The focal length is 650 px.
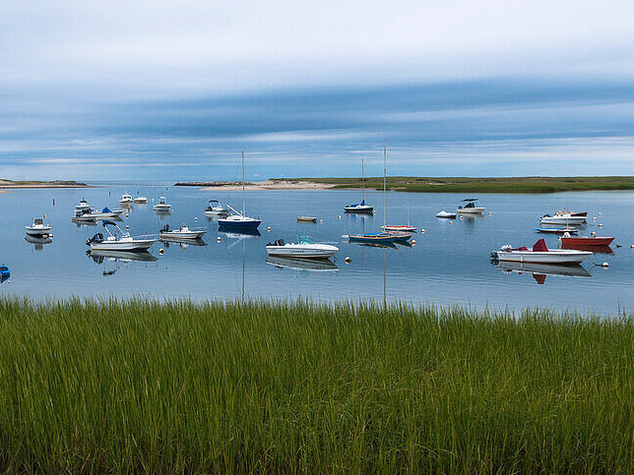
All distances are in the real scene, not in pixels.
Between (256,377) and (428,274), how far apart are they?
1364 inches

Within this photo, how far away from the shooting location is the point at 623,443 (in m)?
6.47

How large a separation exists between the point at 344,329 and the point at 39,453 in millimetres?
6304

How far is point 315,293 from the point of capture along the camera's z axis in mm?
32215

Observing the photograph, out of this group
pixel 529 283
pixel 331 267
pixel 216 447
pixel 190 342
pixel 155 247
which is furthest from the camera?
pixel 155 247

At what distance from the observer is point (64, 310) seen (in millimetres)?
14175

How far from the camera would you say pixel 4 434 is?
663 cm

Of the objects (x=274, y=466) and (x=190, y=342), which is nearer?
(x=274, y=466)

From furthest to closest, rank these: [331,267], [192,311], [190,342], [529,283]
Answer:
[331,267]
[529,283]
[192,311]
[190,342]

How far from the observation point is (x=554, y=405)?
720cm

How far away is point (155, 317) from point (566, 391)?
26.2 feet

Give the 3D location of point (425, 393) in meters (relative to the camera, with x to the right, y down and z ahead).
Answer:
(1.20, 1.76, 7.65)

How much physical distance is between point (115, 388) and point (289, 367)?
2.47 m

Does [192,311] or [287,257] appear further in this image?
[287,257]

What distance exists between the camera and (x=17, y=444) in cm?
647

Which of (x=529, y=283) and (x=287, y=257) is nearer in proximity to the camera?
(x=529, y=283)

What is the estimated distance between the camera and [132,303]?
15277 millimetres

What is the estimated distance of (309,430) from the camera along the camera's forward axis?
21.2ft

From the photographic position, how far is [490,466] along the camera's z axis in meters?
6.26

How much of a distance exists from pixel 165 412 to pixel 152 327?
4.94 m

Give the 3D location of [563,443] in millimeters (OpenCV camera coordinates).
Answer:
(2275, 1916, 6518)

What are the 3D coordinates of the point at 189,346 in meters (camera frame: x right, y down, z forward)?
(-1.89, 1.61, 9.48)

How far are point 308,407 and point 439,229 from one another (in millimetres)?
72513
